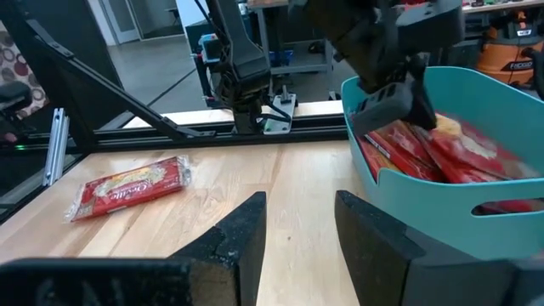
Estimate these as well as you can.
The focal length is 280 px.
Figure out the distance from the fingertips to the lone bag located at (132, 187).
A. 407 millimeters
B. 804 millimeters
A
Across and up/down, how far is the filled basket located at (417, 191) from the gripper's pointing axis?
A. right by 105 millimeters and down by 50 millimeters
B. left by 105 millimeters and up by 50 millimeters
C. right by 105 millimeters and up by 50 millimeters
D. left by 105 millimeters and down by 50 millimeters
A
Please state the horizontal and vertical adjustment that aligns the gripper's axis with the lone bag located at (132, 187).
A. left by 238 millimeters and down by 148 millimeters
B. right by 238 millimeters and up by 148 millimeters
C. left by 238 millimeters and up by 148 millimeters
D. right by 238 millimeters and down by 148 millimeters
A
